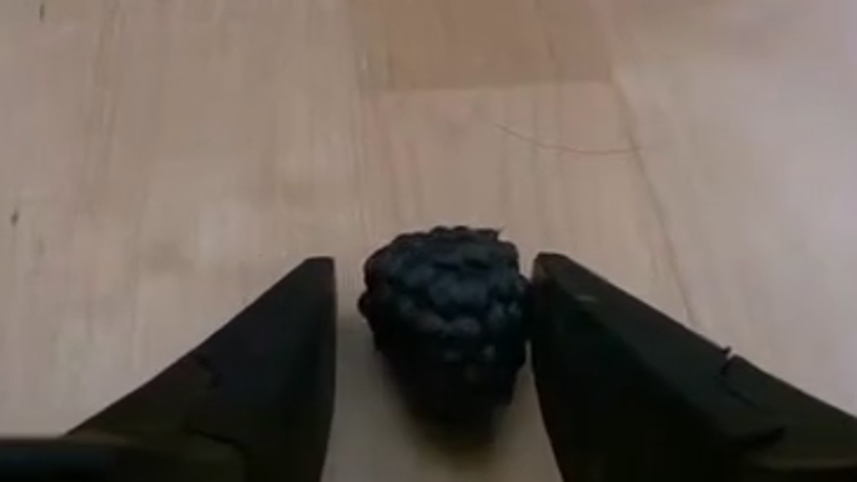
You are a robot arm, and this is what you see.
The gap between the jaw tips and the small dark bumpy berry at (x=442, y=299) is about 1.3cm.
